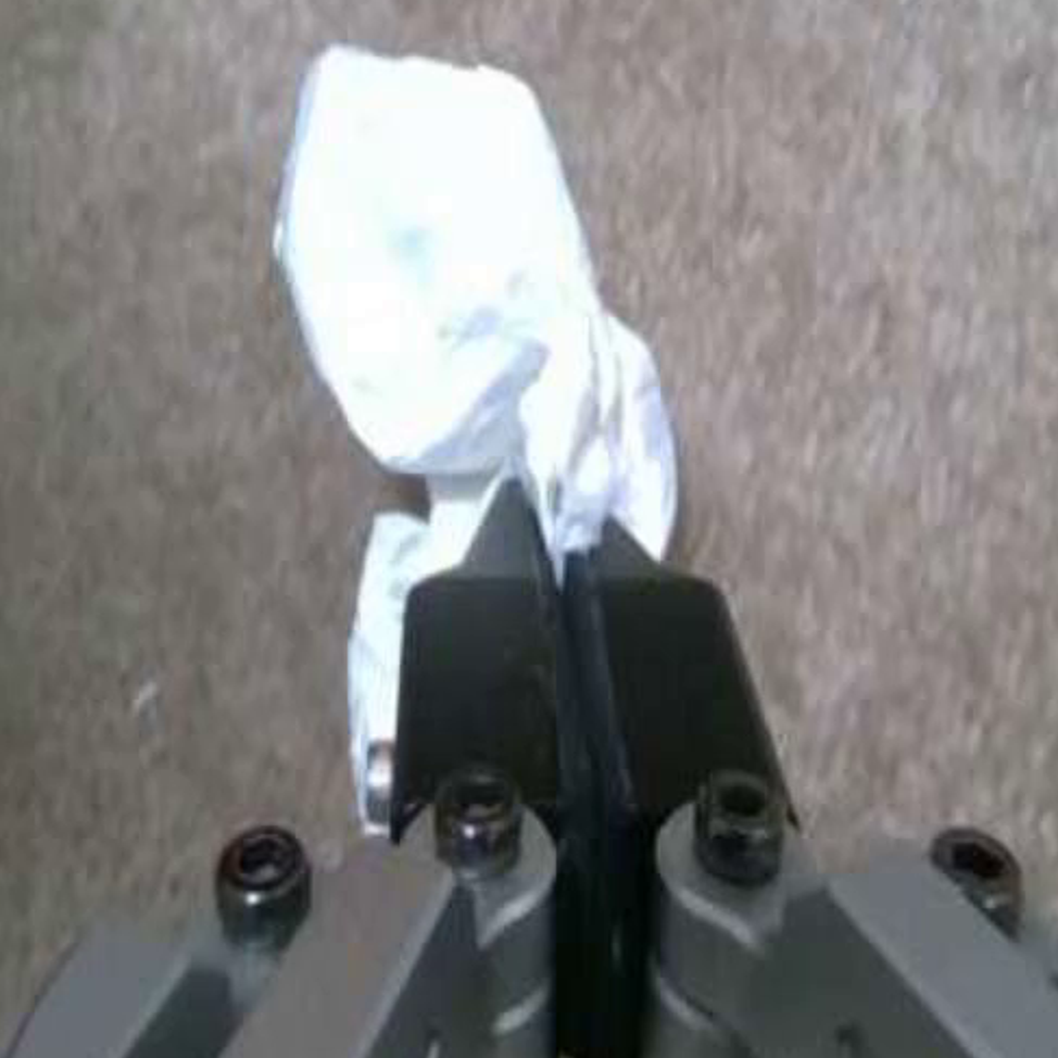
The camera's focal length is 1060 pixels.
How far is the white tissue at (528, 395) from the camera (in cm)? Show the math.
Actual size ≈ 4.3 cm
Opposite edges: (350, 422), (655, 376)
Size in pixels = √((655 - 350)² + (422 - 376)²) = 308 px
Distance = focal length × actual size / size in pixels = 1060 × 4.3 / 308 = 14.8 cm
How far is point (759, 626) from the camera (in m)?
0.15
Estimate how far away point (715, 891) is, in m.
0.09
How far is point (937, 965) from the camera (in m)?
0.07
